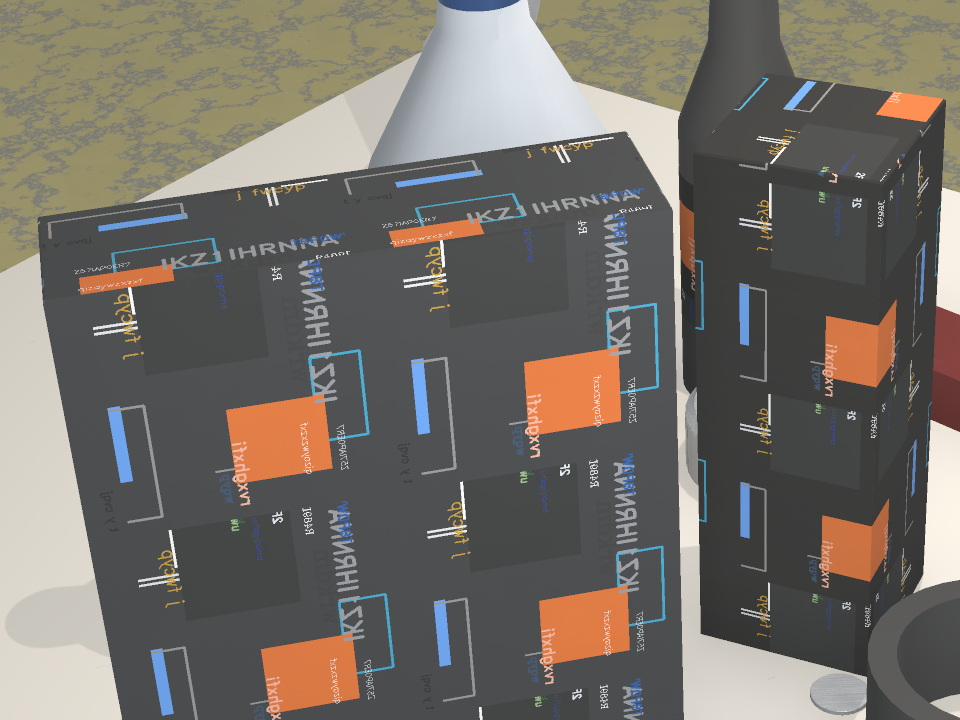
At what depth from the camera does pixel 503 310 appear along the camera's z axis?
68.7cm

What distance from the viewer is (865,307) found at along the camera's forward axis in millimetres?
814

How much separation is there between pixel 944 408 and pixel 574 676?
1.131ft

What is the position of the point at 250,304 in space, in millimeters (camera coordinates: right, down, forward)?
(-68, -16, 669)

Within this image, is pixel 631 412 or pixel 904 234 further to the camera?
pixel 904 234

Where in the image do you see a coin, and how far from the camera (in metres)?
(839, 694), 0.890 metres

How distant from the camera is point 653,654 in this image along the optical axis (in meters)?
0.768

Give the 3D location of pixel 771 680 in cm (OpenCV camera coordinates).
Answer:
(11.6, 12.8, 90.3)

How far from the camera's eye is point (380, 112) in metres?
1.380

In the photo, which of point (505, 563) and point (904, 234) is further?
point (904, 234)

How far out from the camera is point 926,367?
891 millimetres

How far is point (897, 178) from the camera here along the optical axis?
31.52 inches

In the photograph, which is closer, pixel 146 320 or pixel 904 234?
pixel 146 320

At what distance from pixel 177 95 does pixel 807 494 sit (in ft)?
7.301

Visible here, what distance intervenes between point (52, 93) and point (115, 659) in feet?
7.832

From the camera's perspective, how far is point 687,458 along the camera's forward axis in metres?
1.022

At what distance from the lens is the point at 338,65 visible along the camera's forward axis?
3.043m

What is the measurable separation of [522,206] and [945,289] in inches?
20.49
